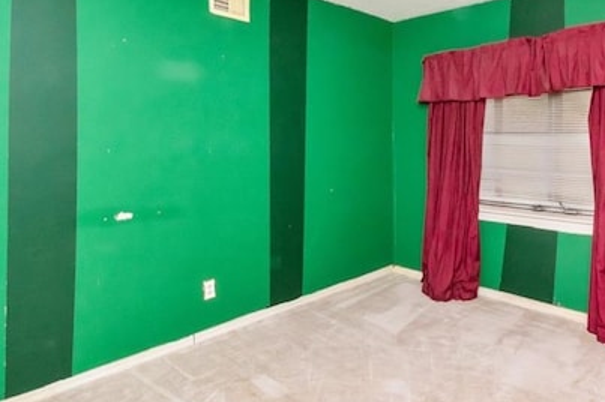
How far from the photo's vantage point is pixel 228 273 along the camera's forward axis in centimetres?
295

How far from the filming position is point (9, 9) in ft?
6.89

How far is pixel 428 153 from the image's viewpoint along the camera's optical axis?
3.45 m

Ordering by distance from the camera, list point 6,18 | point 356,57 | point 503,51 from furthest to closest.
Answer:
point 356,57
point 503,51
point 6,18

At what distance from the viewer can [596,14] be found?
2.45 metres

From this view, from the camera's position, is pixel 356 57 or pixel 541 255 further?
pixel 356 57

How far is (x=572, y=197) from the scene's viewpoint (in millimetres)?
2741

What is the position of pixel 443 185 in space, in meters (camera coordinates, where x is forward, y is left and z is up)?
(3.31, -1.15, 0.13)

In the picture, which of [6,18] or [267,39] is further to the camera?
[267,39]

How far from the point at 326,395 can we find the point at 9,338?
59.4 inches

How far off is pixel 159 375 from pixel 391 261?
2.23 metres

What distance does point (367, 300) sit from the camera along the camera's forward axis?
3.35 m

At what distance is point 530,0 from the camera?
109 inches

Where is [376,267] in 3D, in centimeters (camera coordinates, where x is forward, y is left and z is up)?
(389, -69, -60)

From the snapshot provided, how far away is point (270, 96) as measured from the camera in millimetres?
3006

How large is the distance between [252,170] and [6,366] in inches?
62.3

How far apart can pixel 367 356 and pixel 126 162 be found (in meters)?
1.73

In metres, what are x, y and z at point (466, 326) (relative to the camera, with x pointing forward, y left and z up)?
(2.82, -1.11, -0.83)

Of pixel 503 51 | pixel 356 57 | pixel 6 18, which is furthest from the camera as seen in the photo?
pixel 356 57

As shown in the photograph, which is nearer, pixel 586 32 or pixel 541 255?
pixel 586 32

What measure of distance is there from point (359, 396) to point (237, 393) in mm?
593

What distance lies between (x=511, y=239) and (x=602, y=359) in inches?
39.7

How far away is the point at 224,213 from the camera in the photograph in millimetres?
2888
